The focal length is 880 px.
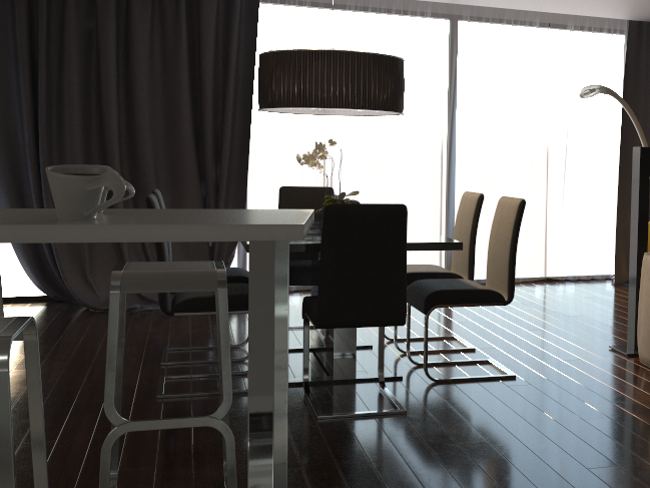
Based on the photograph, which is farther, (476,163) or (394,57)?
(476,163)

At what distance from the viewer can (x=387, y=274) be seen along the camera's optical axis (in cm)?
399

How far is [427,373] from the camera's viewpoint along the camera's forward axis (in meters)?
4.60

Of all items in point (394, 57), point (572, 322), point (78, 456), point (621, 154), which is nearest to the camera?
point (78, 456)

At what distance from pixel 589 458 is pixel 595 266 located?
5417 millimetres

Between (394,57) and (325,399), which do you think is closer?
(325,399)

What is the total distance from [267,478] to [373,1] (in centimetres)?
610

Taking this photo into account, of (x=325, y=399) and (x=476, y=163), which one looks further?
(x=476, y=163)

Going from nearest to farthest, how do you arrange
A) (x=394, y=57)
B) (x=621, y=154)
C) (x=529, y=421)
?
(x=529, y=421)
(x=394, y=57)
(x=621, y=154)

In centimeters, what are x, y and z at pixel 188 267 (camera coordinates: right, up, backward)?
(-43, -7, -297)

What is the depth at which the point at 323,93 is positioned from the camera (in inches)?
179

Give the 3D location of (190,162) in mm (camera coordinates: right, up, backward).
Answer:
(-1056, 653, -7290)

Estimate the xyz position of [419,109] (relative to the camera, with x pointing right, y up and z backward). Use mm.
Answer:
(843, 1208, -7871)

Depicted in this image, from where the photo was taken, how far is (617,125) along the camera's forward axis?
8387mm

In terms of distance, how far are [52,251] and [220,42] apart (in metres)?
2.08

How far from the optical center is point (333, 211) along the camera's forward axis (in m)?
3.87

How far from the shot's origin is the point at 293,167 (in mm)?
7698

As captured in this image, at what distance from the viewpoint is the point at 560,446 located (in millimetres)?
3545

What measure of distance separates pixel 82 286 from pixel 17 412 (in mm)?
2805

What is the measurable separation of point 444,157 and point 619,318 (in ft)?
7.72

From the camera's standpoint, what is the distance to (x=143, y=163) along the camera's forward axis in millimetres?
7159

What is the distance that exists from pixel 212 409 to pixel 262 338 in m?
2.12

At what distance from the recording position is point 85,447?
3712 millimetres
